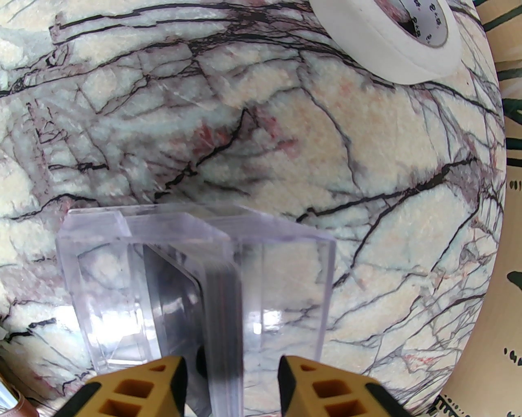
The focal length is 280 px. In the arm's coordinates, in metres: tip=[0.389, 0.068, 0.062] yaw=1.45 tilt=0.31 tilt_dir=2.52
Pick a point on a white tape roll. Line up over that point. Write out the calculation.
White tape roll: at (387, 49)
Where the gripper would land: (241, 346)
Offset right in the image ≈ 0.084 m
Offset up in the image ≈ 0.127 m
Image right, in the arm's axes = (cos(yaw), sin(yaw)) = (cos(1.45), sin(1.45)) = (0.121, 0.993)
Image up, in the arm's axes = (-sin(yaw), cos(yaw)) = (-0.993, 0.121)
Move = offset right · image right + offset up · image up = 0.084 · (0.121, 0.993) + 0.127 · (-0.993, 0.121) = (-0.116, 0.099) m
Goal = tip + move = (0.389, 0.068) + (-0.116, 0.099) = (0.273, 0.167) m
Length of the move = √((-0.116)² + 0.099²) = 0.153 m
Lined up before the move (within 0.02 m)? 0.153 ≥ 0.02, so no
